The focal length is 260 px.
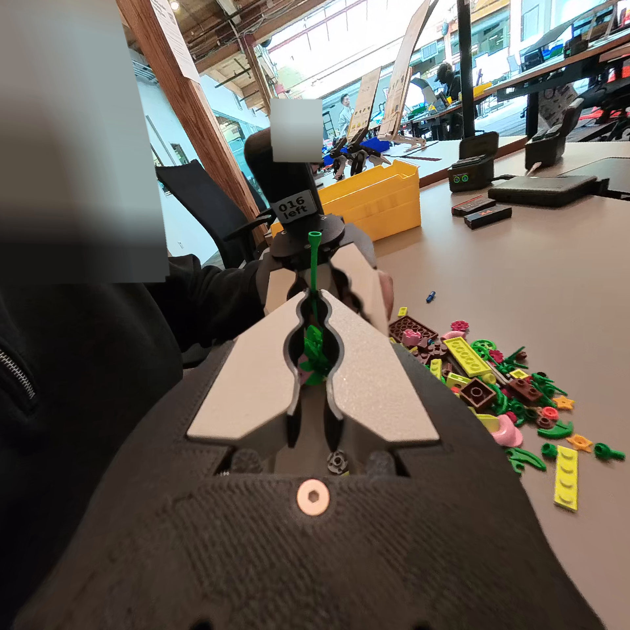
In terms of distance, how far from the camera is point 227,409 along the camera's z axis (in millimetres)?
71

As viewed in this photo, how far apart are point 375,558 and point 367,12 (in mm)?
7111

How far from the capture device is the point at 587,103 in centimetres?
206.8

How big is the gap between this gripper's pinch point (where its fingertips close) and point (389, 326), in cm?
16.3

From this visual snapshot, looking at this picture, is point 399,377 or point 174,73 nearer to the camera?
point 399,377

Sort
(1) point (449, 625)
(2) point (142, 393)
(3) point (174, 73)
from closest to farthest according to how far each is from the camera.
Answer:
(1) point (449, 625)
(2) point (142, 393)
(3) point (174, 73)

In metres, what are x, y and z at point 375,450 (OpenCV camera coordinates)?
(0.015, 0.033, 0.065)

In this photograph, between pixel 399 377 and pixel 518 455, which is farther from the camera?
pixel 518 455

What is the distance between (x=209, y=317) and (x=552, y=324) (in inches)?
16.05

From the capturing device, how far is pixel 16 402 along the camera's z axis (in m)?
0.185

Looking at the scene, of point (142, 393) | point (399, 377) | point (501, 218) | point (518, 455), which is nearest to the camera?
point (399, 377)

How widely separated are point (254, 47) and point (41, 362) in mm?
6751

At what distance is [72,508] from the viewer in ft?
0.620

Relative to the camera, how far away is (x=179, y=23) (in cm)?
421.6

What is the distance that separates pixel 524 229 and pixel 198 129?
76.24 inches

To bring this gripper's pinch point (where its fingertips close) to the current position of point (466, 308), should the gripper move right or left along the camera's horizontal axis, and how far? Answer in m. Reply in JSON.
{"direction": "right", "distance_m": 0.157}

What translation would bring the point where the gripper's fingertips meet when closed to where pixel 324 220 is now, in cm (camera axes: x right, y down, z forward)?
(0.8, -7.5, 9.7)

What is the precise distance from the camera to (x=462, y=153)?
0.574 m

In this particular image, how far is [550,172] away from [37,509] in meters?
0.790

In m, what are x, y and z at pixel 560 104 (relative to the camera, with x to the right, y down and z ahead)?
(2.282, -1.953, 2.456)

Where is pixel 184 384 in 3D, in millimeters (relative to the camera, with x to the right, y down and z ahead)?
(-39, 20, 78)

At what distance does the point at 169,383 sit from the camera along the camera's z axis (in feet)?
0.966

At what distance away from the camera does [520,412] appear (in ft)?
0.553

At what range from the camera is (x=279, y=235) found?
26.0cm

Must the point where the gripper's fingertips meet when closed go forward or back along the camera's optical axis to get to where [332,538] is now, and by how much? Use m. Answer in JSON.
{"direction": "back", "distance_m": 0.108}

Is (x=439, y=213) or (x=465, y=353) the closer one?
(x=465, y=353)

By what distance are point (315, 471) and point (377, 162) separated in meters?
1.216
